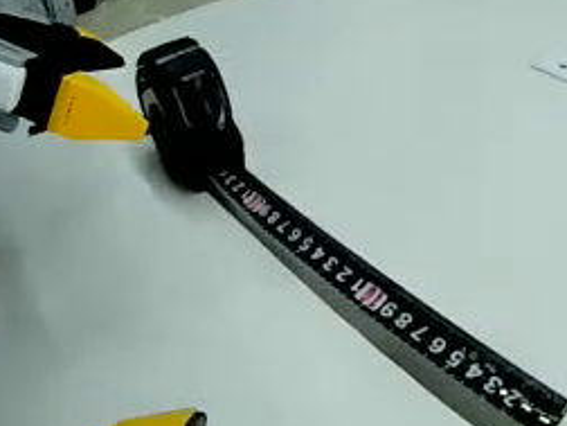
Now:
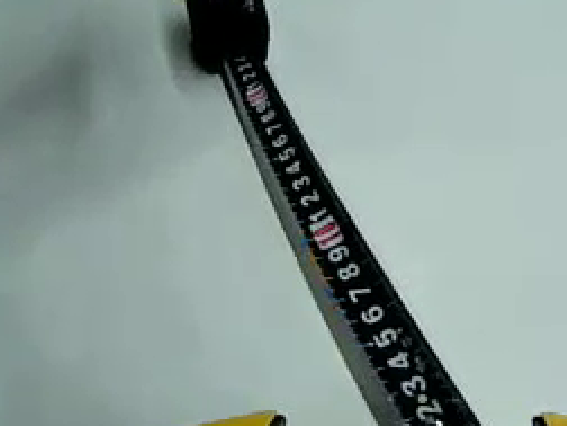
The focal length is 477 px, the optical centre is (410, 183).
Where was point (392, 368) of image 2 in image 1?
[471, 378]
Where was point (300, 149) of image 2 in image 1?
[318, 237]
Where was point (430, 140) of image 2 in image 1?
[411, 201]
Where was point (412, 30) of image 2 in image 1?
[356, 114]
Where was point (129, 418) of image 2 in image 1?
out of view
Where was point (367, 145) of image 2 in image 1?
[362, 218]
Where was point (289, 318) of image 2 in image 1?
[361, 372]
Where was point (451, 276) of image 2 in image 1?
[474, 299]
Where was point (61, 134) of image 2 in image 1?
[63, 273]
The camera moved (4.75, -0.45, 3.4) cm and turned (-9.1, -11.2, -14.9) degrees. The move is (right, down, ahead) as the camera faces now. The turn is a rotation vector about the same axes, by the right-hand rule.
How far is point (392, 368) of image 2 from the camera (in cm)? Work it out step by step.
In image 1: (471, 378)
Lens distortion: too large to triangulate
Depth by eye: about 15.1 cm
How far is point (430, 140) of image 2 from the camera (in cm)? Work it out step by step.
In image 1: (411, 201)
Lens distortion: small
Without the rotation = (411, 201) rotated by (9.1, 11.2, 14.9) degrees = (510, 137)
Parallax in x = 510 - 430 = 80 px
Pixels from centre = 510 - 410 = 100 px
Depth = (focal length * move right - pixels from centre * move ahead) / parallax = (477 * 4.75 - 100 * 3.4) / 80 = (2265.75 - 340) / 80 = 1925.75 / 80 = 24.1 cm
